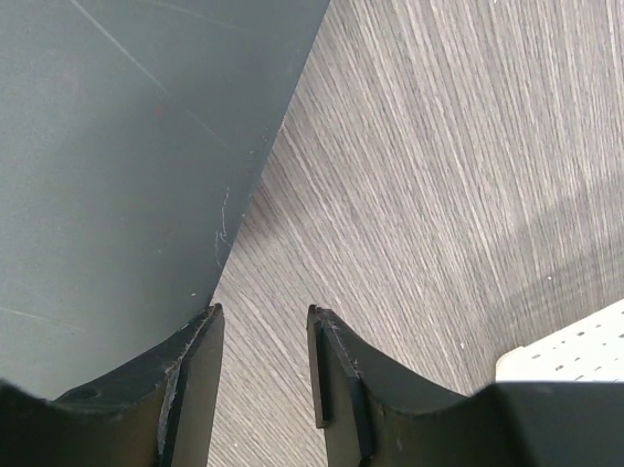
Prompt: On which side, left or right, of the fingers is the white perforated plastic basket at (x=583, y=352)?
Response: right

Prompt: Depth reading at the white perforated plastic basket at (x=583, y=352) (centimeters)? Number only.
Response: 27.9

